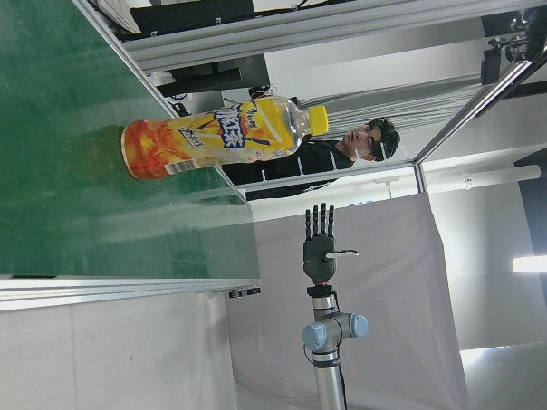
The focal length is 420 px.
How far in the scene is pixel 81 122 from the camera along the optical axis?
35.5 centimetres

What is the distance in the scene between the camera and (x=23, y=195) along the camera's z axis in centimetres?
26.7

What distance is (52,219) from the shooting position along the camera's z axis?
294 millimetres

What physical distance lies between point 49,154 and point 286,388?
1676 mm

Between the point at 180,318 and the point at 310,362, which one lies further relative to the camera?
the point at 310,362

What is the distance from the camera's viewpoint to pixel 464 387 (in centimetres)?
166.3

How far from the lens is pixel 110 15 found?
3.235ft

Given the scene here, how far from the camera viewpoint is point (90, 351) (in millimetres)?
703

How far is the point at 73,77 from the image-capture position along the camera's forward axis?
1.151 feet

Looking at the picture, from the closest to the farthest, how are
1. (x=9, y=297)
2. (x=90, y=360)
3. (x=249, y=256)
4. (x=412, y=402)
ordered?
(x=9, y=297), (x=90, y=360), (x=249, y=256), (x=412, y=402)

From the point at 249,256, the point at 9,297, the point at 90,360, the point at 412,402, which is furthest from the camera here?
the point at 412,402

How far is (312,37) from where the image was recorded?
740mm

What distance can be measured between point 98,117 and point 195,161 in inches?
4.23

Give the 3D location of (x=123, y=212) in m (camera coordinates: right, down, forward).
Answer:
(-0.150, 0.007, 0.418)

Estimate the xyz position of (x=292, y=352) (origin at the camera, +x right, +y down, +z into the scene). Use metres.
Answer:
(0.082, 0.626, 1.778)

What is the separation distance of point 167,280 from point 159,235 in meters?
0.062

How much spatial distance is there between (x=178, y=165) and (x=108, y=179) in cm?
8.2

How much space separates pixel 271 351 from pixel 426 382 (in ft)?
2.081

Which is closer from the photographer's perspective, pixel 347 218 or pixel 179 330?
pixel 179 330

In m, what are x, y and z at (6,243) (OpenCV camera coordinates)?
(-0.160, 0.023, 0.249)

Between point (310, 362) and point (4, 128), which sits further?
point (310, 362)

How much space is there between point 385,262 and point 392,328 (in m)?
0.271

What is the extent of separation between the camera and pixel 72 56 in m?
0.354
